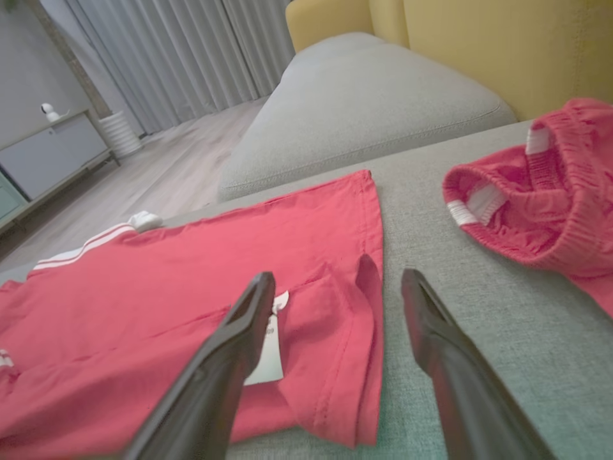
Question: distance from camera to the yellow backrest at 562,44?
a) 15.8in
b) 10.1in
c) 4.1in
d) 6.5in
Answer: a

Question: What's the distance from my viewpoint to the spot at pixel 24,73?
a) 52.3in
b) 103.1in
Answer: b

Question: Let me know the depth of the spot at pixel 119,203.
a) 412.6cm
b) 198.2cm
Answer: b

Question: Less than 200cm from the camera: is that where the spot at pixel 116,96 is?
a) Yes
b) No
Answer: b

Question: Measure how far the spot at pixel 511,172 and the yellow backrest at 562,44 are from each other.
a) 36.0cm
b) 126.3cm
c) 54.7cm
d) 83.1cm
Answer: a

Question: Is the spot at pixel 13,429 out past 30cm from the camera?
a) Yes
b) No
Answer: b

